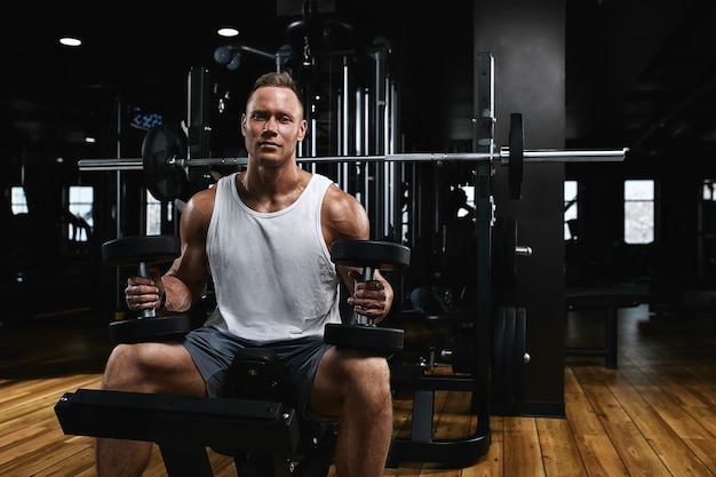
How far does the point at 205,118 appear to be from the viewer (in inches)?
95.1

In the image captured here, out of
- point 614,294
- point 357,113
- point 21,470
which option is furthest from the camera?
point 614,294

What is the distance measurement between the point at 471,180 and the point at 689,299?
13.6 ft

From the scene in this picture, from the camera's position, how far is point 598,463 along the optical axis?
2.31 meters

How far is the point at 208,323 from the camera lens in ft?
5.80

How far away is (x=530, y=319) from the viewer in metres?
3.07

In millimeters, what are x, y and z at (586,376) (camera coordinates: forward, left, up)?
(3992, -1350, -819)

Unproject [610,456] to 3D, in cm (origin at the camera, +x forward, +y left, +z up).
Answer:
(239, -89, -77)

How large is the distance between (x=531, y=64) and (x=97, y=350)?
11.4 feet

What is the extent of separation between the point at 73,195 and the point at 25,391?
8.45m

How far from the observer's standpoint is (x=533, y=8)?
303cm

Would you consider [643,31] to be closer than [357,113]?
No

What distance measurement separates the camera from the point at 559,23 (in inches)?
118

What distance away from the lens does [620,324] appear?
22.6ft

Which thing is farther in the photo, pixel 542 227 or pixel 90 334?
pixel 90 334

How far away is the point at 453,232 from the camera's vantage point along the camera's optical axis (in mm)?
2938

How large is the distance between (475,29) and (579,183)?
1023 centimetres

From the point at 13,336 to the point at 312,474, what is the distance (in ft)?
14.4

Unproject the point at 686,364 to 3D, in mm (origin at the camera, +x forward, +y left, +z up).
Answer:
(4441, -2165, -828)

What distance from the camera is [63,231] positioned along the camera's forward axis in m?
9.05

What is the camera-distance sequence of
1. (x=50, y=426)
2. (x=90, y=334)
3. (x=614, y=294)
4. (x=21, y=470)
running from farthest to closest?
(x=90, y=334) → (x=614, y=294) → (x=50, y=426) → (x=21, y=470)

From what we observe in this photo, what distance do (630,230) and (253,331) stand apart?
41.4ft

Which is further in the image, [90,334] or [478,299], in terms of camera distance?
[90,334]
